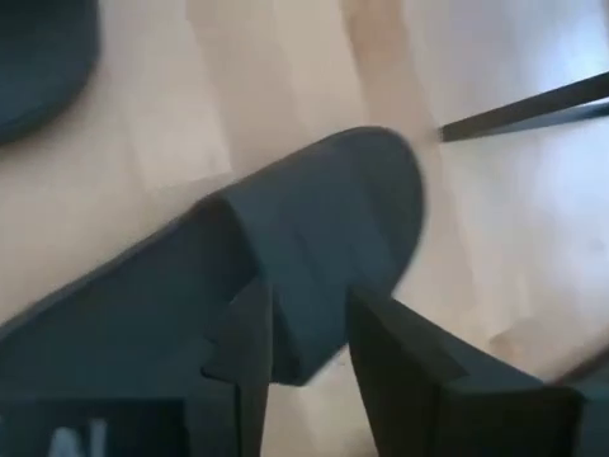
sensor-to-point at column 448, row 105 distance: 285 millimetres
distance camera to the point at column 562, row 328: 319 millimetres
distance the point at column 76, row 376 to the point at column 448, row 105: 268 millimetres
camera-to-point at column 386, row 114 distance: 263 millimetres
